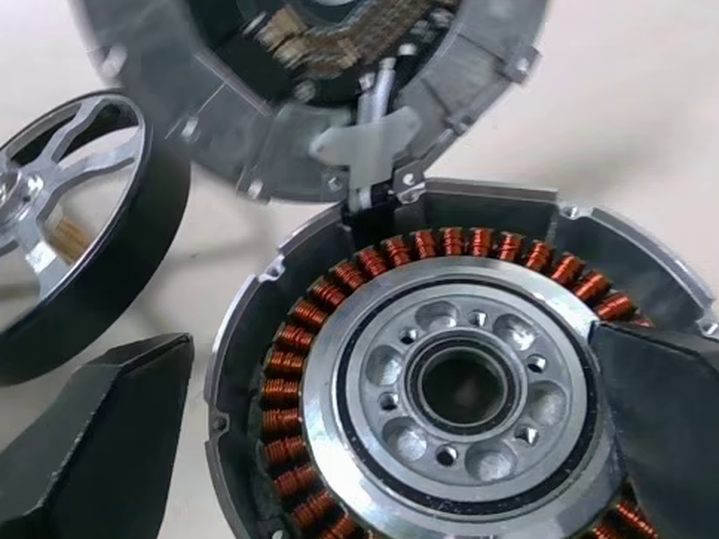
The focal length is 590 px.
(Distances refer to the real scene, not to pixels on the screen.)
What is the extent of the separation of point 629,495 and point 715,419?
35mm

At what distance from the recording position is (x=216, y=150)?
0.112 metres

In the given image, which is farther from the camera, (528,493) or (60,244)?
(60,244)

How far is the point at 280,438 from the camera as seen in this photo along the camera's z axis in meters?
0.117

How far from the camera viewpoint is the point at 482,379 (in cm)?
12.1

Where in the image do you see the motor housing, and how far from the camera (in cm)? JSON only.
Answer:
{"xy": [458, 416], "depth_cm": 11.7}

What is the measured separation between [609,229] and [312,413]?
0.236ft

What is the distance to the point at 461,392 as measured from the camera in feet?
0.392

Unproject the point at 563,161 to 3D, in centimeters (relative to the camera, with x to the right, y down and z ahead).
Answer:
(5.9, -3.1, 17.3)

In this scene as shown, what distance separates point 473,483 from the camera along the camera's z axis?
106mm

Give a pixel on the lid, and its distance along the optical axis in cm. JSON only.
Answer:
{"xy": [300, 31], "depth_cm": 11.2}

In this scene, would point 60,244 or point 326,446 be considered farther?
point 60,244

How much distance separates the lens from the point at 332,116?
0.391 feet

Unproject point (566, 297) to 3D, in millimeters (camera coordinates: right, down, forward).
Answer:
(42, 6, 121)

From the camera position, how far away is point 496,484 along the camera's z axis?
0.104 meters

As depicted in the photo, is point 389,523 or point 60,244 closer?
point 389,523

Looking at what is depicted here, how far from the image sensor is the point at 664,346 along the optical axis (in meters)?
0.085

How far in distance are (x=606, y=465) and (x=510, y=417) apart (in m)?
0.018

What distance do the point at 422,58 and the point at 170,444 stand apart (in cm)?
9.0
